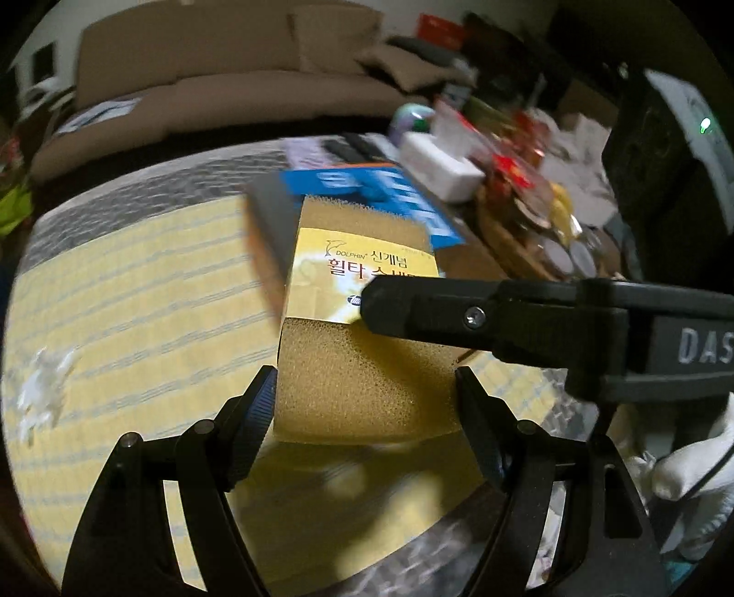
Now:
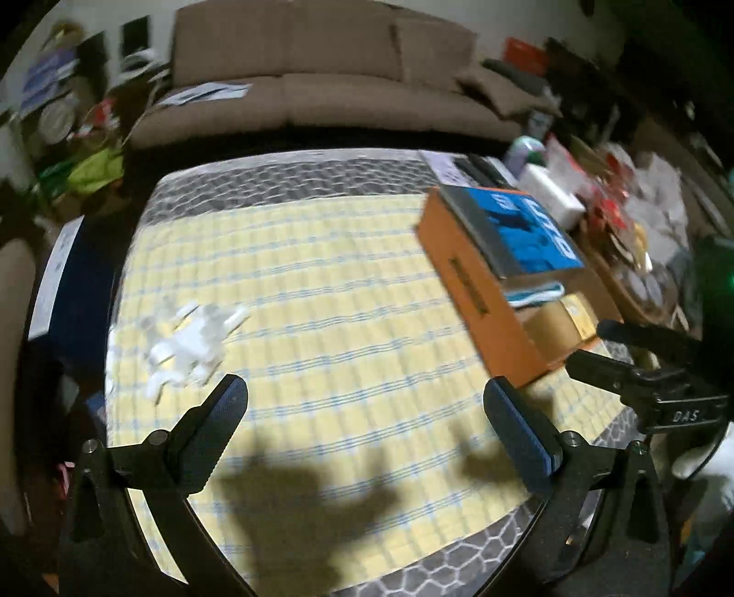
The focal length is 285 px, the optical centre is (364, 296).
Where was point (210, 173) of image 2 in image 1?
[73, 207]
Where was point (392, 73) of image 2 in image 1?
[288, 64]
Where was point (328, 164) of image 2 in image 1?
[176, 175]
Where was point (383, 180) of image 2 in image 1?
[228, 181]
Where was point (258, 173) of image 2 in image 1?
[110, 200]
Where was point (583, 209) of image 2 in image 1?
[480, 175]
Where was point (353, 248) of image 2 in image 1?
[170, 269]
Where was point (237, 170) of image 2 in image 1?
[94, 200]
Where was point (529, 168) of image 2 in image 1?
[408, 136]
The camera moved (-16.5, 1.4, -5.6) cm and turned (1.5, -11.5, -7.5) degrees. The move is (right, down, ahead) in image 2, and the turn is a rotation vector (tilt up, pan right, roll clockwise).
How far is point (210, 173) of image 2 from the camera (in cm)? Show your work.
Match in image 1: (73, 207)
Lens distortion: too large to triangulate
Depth ≈ 47.5 cm
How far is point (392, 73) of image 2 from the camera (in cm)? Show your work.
Match in image 1: (288, 64)
Lens distortion: too large to triangulate
Depth ≈ 122.4 cm
